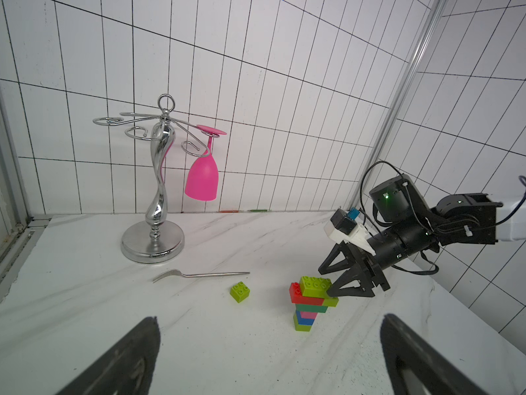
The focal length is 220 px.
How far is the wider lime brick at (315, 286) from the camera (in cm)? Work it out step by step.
True span ≈ 5.5 cm
Endpoints: (299, 285), (327, 288)
Span in the image = sqrt((327 - 299)^2 + (288 - 285)^2) = 28 px
Distance = focal length * true span / span in the image = 220 * 5.5 / 28 = 43.2 cm
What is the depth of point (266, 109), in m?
0.715
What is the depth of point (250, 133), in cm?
73.4
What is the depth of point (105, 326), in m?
0.377
